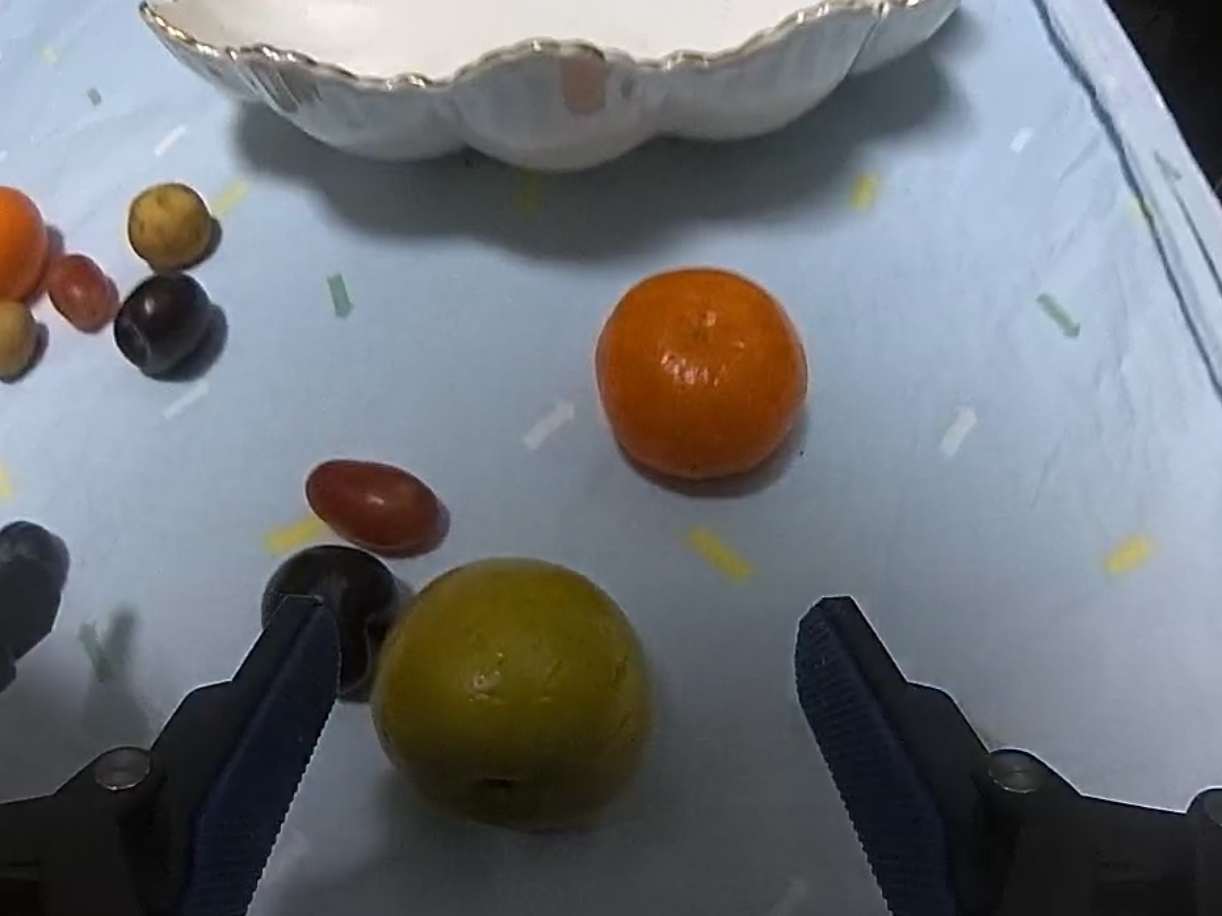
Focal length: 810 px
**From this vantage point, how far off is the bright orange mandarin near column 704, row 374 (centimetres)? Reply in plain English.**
That's 15.5cm.

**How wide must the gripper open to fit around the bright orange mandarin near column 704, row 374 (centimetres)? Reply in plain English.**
About 4.3cm.

